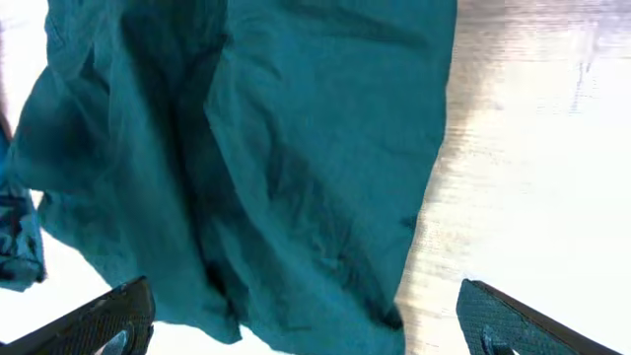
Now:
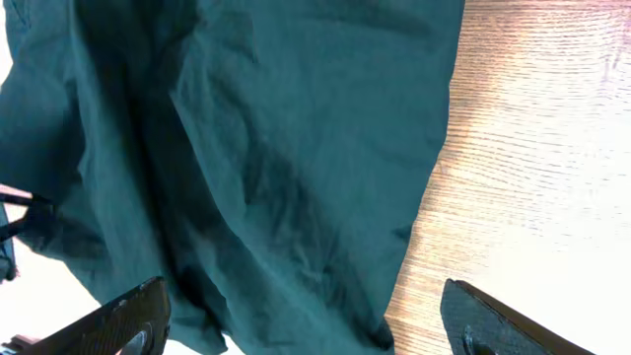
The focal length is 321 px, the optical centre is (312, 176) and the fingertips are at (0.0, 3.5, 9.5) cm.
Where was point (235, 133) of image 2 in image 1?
[259, 136]
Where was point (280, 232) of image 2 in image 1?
[299, 224]
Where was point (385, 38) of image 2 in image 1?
[389, 51]
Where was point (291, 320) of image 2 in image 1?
[308, 306]
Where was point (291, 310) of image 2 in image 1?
[308, 296]
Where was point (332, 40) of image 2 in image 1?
[343, 54]
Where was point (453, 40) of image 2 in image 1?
[447, 51]
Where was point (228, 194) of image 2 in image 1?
[252, 191]
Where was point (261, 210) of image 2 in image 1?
[282, 205]
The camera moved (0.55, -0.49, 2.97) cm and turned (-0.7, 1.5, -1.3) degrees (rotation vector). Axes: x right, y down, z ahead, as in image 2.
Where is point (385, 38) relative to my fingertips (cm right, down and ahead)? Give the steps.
Same point in image 1: (389, 51)
Lens distortion: small
Corrected for the turn = (389, 51) rotated by (0.7, -1.5, 1.3) degrees = (383, 49)
Parallax in y = 49 - 38 = 11 px
Pixels from centre = 49 - 176 = -127 px
Depth = (focal length × move down - pixels from centre × move ahead) / parallax = (321 × (-0.49) - (-127) × 2.97) / 11 = (-157.29 - (-377.19)) / 11 = 219.9 / 11 = 20.0 cm
Right of the camera = (x - centre x) × depth / focal length = (385 - 312) × 20.0 / 321 = 4.5 cm
Down from the camera = (y - centre y) × depth / focal length = (38 - 176) × 20.0 / 321 = -8.6 cm
Offset = (right, down, depth) - fingertips = (4.5, -8.6, 20.0) - (0.0, 3.5, 9.5) = (4.5, -12.1, 10.5) cm
Between the fingers? no
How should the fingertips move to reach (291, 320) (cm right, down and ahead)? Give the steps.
Same point in image 1: (308, 306)
Lens distortion: small
Corrected for the turn = (308, 306) rotated by (0.7, -1.5, 1.3) degrees = (297, 301)
Parallax in y = 301 - 320 = -19 px
Pixels from centre = 301 - 176 = 125 px
Depth = (focal length × move down - pixels from centre × move ahead) / parallax = (321 × (-0.49) - 125 × 2.97) / (-19) = (-157.29 - 371.25) / (-19) = -528.54 / (-19) = 27.8 cm
Right of the camera = (x - centre x) × depth / focal length = (291 - 312) × 27.8 / 321 = -1.8 cm
Down from the camera = (y - centre y) × depth / focal length = (320 - 176) × 27.8 / 321 = 12.5 cm
Offset = (right, down, depth) - fingertips = (-1.8, 12.5, 27.8) - (0.0, 3.5, 9.5) = (-1.8, 9.0, 18.3) cm
Between the fingers? no
